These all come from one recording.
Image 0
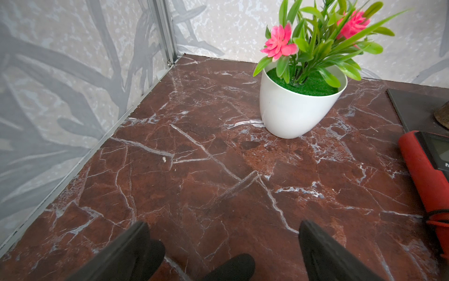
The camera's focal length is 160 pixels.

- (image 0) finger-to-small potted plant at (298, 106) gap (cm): 14.2
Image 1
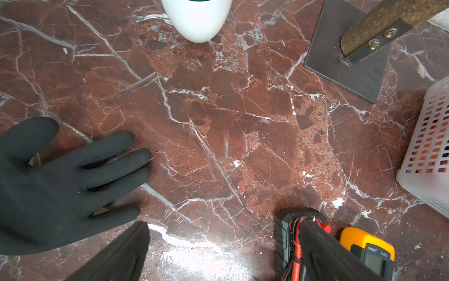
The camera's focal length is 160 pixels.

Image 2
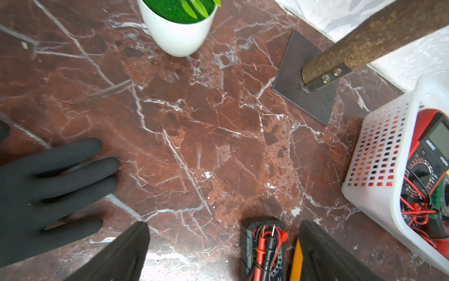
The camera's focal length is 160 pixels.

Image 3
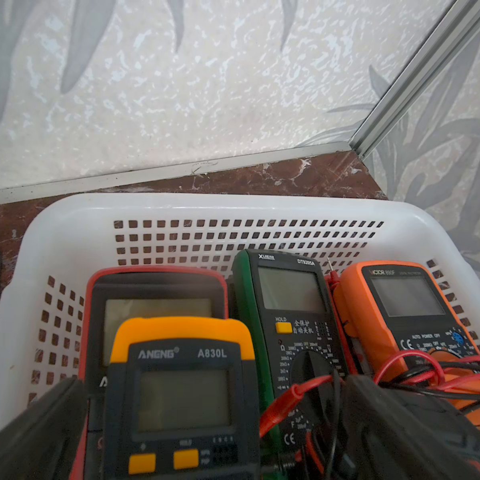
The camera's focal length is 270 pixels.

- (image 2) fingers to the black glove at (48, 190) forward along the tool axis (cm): 6.3
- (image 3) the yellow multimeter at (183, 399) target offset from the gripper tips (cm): left: 1.4, down: 2.6, forward: 1.5
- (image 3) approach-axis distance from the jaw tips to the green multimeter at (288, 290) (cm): 12.2
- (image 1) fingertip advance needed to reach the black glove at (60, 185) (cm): 7.0
